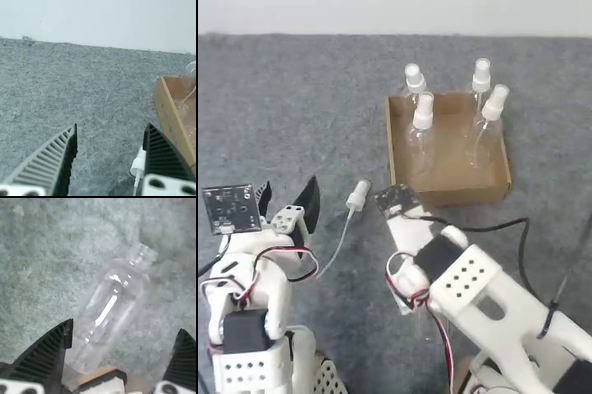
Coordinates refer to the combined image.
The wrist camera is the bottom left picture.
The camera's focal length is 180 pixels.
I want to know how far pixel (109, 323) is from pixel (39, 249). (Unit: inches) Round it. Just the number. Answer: 4
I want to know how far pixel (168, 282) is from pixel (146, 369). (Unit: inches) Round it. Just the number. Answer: 4
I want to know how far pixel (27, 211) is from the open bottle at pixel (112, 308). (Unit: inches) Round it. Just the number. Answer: 4
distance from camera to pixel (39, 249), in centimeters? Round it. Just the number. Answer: 15
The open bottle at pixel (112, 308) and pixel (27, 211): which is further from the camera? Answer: open bottle at pixel (112, 308)
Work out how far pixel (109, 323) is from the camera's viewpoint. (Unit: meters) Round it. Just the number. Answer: 0.18
